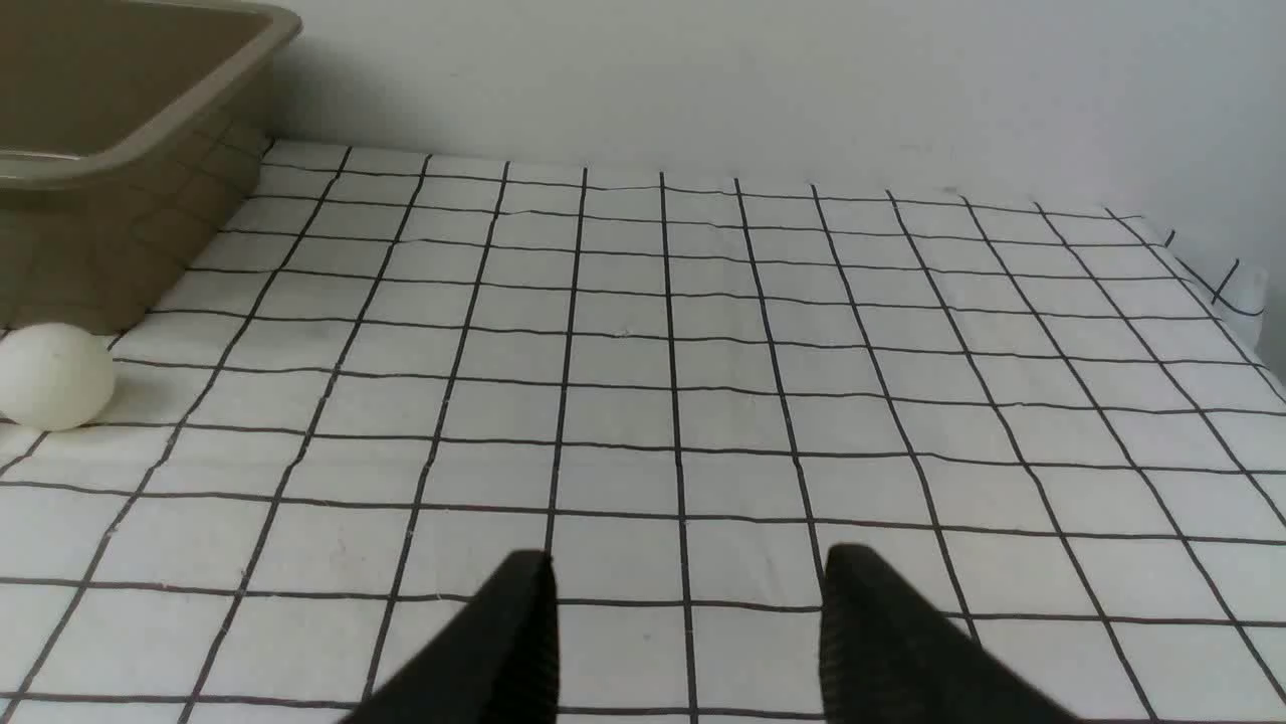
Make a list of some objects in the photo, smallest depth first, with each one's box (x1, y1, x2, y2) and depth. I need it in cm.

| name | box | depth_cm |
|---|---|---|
| white ball | [0, 323, 116, 431] | 33.4 |
| brown plastic bin | [0, 0, 301, 333] | 47.6 |

